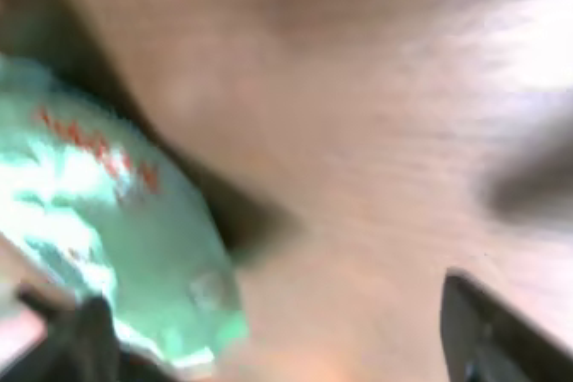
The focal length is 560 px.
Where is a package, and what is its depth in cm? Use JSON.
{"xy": [52, 167], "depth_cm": 13.9}
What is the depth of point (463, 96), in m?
0.082
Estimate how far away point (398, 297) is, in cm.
13.8
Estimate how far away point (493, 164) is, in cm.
8.8
